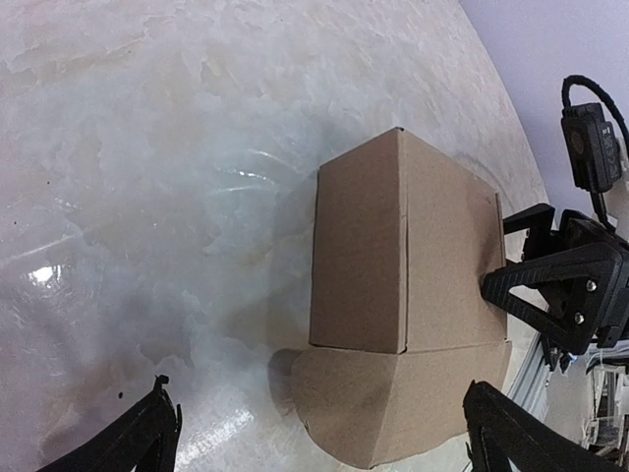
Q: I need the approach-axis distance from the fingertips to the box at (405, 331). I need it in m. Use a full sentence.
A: Looking down the gripper's axis, the fingertips are behind the box by 0.044 meters.
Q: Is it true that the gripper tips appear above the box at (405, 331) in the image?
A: No.
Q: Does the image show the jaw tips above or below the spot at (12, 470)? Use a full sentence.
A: The jaw tips appear above the spot at (12, 470) in the image.
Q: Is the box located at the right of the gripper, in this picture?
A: yes
